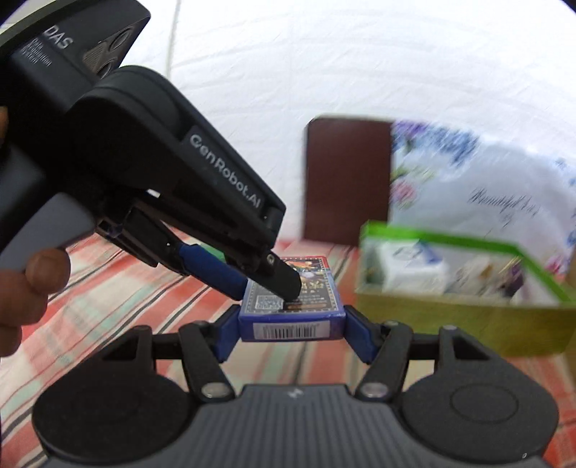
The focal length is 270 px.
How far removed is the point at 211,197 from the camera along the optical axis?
3.14 inches

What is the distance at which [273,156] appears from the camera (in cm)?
51.7

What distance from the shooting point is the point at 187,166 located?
6.9 centimetres

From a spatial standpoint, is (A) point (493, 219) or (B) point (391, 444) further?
(A) point (493, 219)

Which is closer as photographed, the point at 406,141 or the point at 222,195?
the point at 222,195

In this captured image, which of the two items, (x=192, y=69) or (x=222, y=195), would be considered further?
(x=192, y=69)

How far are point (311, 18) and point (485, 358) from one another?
60.0 cm

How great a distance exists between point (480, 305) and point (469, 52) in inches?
19.05

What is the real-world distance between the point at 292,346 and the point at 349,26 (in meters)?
0.555

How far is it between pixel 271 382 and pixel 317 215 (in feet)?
1.198

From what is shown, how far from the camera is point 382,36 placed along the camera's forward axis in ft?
1.219

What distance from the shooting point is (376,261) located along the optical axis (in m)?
0.331

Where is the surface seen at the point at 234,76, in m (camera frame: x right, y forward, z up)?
(-0.130, 0.480, 0.370)

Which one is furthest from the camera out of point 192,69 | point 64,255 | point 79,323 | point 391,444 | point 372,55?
point 192,69

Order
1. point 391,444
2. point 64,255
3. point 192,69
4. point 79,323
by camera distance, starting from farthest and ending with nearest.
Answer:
point 192,69 → point 79,323 → point 64,255 → point 391,444

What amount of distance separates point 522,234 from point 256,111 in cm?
59.7

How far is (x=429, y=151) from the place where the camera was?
404 millimetres

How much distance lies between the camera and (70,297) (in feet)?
0.884

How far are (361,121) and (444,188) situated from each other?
19.1 centimetres

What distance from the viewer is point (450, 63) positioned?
1.146ft

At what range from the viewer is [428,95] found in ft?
1.275

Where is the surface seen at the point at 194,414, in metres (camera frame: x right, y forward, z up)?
(-0.022, 0.047, -0.037)

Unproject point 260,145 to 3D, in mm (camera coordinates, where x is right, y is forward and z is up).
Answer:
(-69, 518, 209)
